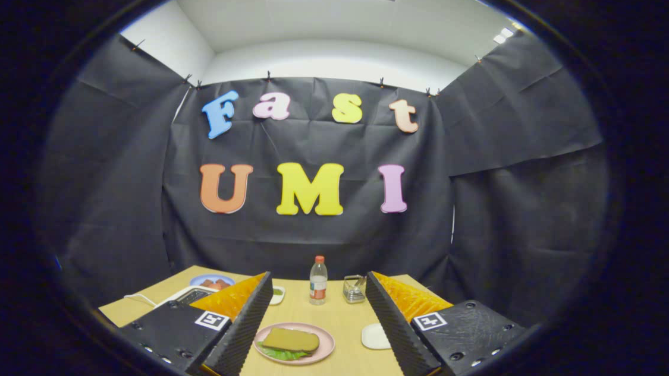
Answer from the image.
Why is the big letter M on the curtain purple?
It isn't purple; the M is yellow.
Quick one: depth of the little white dish seen at x=278, y=298? Use m. Number only.
0.585
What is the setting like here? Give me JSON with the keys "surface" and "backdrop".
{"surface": "a light wood-coloured table", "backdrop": "black cloth hung around the table with colourful letters on it"}
Guess how far the point seen at x=188, y=296 is from the lens. Use m. Number only.
0.280
Can you tell me which is farther away, the small metal holder seen at x=354, y=289 or the point at x=398, y=210?
point at x=398, y=210
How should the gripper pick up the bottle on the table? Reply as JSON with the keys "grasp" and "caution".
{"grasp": "close the jaws around the sides of the bottle's body and keep it upright", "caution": "squeeze gently and avoid tipping it over"}
distance from camera to the point at x=349, y=263? Use m. Number only.
0.992
